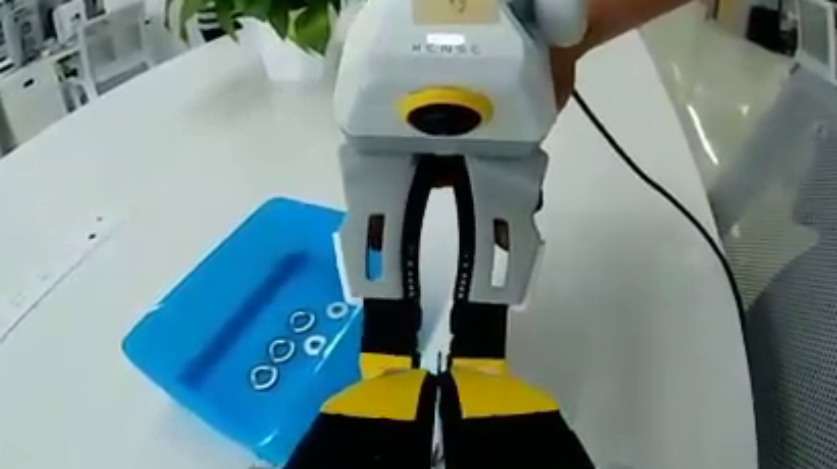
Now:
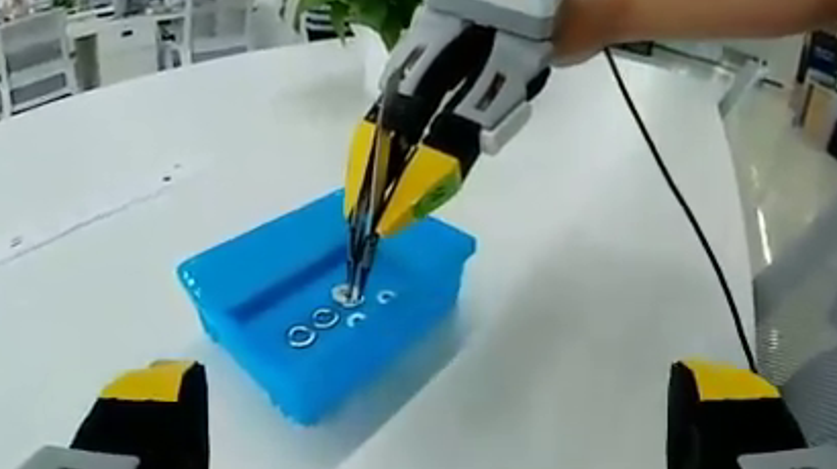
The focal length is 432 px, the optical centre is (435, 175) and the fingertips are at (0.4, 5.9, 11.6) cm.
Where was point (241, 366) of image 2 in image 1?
[212, 425]
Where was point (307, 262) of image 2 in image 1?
[250, 292]
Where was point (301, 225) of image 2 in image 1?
[236, 253]
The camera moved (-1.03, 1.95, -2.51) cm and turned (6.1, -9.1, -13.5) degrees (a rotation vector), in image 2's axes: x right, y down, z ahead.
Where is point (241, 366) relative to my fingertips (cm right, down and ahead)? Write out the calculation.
Same point in image 1: (212, 425)
Lens distortion: too large to triangulate
Depth ~ 21.8 cm
Right of the camera ~ -11.4 cm
Down from the camera ~ 11.3 cm
From the fingertips = (right, down, depth) - fingertips = (-11.4, 11.3, 21.8) - (0.4, 5.9, 11.6) = (-11.8, 5.4, 10.2) cm
Between the fingers? no
